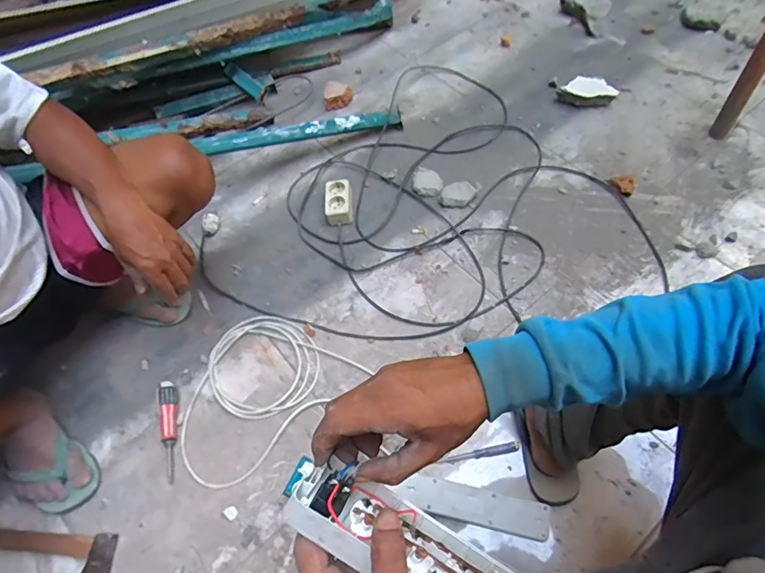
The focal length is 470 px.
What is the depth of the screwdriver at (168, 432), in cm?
85.6
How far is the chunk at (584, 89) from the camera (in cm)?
124.3
